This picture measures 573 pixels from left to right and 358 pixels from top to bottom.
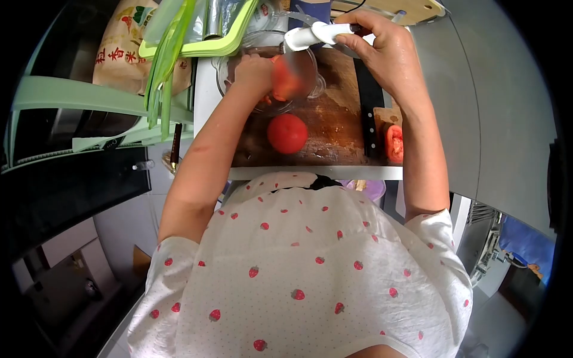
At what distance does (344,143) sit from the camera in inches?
15.73

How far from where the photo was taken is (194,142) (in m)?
0.223

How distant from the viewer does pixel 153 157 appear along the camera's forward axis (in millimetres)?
1193

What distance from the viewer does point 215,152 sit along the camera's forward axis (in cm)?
22.1

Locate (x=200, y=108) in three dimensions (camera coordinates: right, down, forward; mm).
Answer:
(-206, -198, 403)

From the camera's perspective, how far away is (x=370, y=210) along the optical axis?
0.716ft

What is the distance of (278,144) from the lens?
0.349m

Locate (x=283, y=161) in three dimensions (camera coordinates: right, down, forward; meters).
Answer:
(0.003, -0.056, 0.418)

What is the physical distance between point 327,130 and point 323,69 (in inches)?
5.96

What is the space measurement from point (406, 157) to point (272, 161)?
0.939 ft

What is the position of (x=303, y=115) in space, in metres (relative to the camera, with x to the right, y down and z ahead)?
(0.047, -0.158, 0.388)

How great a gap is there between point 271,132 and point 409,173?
258 mm

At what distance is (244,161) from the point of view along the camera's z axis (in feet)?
1.379

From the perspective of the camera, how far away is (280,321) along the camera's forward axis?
0.110 metres

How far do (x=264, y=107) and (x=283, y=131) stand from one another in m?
0.091

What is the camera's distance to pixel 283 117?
34.0 cm
